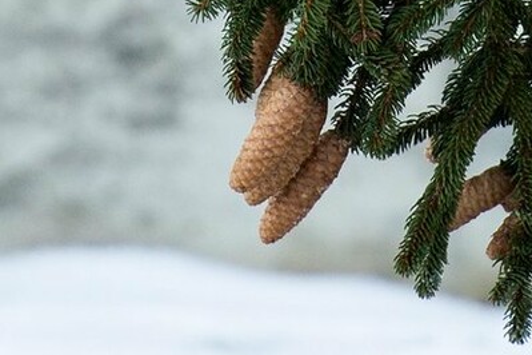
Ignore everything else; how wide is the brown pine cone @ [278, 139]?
5.6 centimetres.
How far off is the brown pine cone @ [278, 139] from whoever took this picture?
259.3 centimetres.
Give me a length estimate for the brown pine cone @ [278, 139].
11.5 centimetres.
